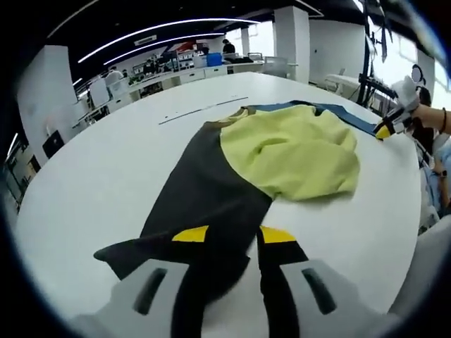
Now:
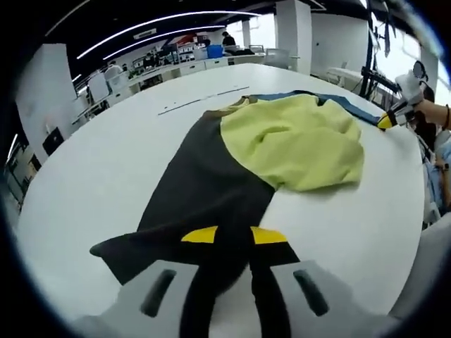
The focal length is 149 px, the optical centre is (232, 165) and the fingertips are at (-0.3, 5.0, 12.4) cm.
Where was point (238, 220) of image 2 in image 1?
[237, 228]
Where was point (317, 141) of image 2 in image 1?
[314, 152]
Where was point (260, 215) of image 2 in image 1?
[258, 223]
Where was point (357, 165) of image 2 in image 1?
[352, 174]
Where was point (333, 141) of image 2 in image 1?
[329, 152]
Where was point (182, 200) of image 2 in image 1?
[185, 208]
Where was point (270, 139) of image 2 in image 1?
[268, 151]
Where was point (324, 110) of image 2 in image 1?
[321, 120]
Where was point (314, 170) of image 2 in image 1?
[311, 179]
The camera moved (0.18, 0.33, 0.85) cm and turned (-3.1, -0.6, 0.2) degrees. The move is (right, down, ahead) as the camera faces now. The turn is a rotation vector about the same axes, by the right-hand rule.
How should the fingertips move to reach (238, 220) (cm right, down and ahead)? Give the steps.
In image 1: (237, 228)
Lens distortion: small
With the camera's turn undone = (237, 228) rotated by (3.1, 0.6, -0.2) degrees = (239, 219)
Disparity in x = 239 - 238 = 1 px, too small to triangulate
Depth by eye ~ 13.2 cm
Right of the camera ~ 0.6 cm
Down from the camera ~ 5.1 cm
Offset = (right, down, depth) - fingertips = (0.6, 5.1, 13.2) - (-0.3, 5.0, 12.4) = (0.9, 0.1, 0.8) cm
Would closing now pinch that exact spot? maybe
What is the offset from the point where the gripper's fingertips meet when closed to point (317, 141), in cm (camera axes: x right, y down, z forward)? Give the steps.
In image 1: (314, 152)
Lens distortion: too large to triangulate
Depth by eye ~ 16.4 cm
Right of the camera ~ 10.8 cm
Down from the camera ~ -3.1 cm
Offset = (right, down, depth) - fingertips = (10.8, -3.1, 16.4) - (-0.3, 5.0, 12.4) = (11.1, -8.1, 4.0) cm
Would closing now pinch that exact spot? no
